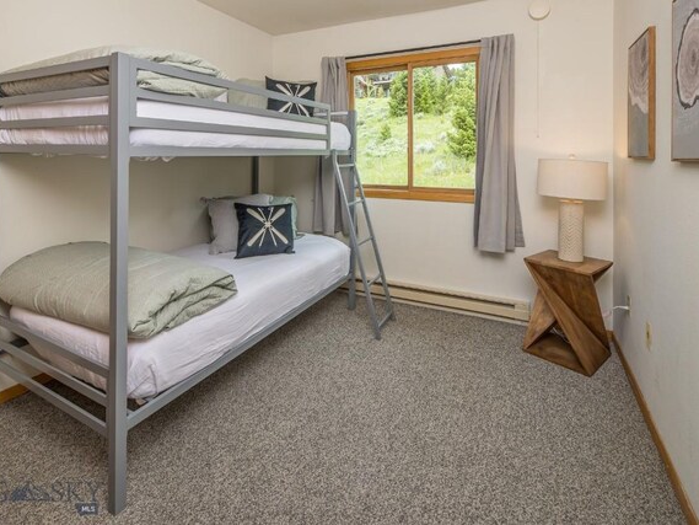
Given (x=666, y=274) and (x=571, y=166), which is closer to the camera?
(x=666, y=274)

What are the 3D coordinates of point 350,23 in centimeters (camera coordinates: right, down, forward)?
(1, -197, 349)

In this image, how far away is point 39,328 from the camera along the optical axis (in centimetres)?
171

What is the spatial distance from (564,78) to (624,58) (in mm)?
427

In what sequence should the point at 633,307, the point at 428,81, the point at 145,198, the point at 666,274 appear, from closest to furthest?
the point at 666,274 → the point at 633,307 → the point at 145,198 → the point at 428,81

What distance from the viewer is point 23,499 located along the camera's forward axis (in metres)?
1.46

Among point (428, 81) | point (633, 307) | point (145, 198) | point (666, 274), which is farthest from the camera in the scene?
point (428, 81)

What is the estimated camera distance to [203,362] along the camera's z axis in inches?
68.7

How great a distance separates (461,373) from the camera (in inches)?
95.2

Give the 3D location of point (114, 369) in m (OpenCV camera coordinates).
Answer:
(-0.78, 0.36, 1.40)

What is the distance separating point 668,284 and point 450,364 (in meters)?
1.20

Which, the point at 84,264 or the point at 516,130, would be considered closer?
the point at 84,264

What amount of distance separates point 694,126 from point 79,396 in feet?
9.17

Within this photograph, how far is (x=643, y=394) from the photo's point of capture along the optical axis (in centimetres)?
201

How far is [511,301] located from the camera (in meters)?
3.15

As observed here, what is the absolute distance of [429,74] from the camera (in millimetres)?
3368

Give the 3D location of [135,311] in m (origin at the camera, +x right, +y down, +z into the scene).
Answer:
(-0.75, 0.17, 1.48)

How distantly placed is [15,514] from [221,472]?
658 millimetres

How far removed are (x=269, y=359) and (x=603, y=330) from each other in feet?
6.68

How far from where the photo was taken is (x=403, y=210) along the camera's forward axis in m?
3.53

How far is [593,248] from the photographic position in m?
2.88

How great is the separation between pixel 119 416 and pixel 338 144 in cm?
221

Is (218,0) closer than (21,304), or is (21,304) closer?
(21,304)
